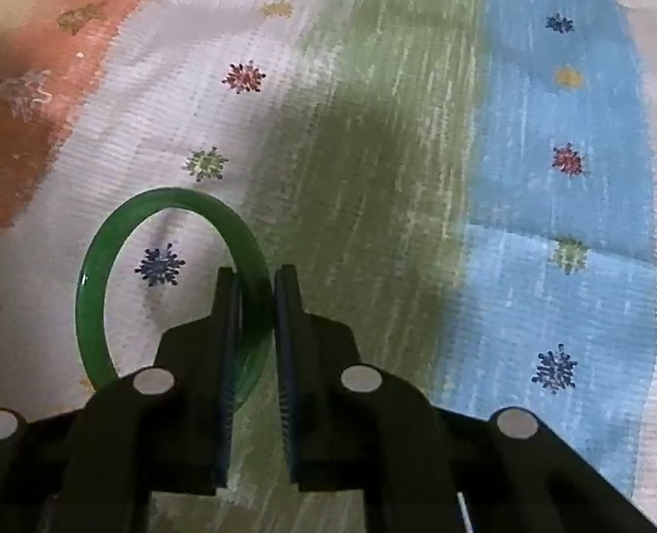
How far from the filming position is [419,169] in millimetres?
252

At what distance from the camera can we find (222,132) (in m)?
0.26

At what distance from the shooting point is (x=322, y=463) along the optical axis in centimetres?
7.3

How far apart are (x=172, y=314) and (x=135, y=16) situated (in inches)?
7.96

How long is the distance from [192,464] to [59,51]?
0.30m

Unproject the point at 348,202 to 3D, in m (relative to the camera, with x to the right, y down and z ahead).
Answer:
(0.010, -0.031, 0.245)

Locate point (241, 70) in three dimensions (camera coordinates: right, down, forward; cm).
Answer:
(-4.9, -11.1, 26.9)

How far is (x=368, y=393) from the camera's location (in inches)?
3.24

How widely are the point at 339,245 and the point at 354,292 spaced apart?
0.02 metres

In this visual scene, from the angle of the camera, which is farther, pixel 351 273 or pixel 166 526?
pixel 351 273

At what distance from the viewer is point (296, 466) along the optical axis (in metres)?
0.07

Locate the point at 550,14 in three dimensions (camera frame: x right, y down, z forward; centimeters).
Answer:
(16.5, -16.7, 30.0)

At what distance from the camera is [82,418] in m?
0.07

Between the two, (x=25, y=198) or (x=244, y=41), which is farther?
(x=244, y=41)

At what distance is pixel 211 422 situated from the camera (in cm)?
7.8

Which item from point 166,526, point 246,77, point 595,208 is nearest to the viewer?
point 166,526

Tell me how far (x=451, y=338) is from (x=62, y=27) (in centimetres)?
30.7

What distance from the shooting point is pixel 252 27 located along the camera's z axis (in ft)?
0.92

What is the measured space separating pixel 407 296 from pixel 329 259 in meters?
0.04

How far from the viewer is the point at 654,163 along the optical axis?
0.26 metres

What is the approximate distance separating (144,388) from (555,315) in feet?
0.66

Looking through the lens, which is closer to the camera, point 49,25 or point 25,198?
point 25,198

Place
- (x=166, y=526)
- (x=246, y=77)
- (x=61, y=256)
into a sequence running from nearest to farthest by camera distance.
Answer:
(x=166, y=526) < (x=61, y=256) < (x=246, y=77)
